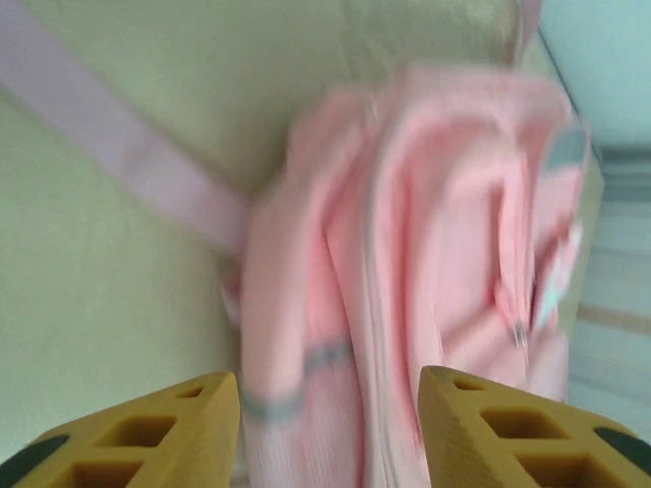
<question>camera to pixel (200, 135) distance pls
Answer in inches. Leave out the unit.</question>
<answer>6.9</answer>
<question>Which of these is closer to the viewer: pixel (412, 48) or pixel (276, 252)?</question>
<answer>pixel (276, 252)</answer>
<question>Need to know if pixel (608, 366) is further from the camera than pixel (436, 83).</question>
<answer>yes</answer>
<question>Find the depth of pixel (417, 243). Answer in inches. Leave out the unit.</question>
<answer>6.5</answer>
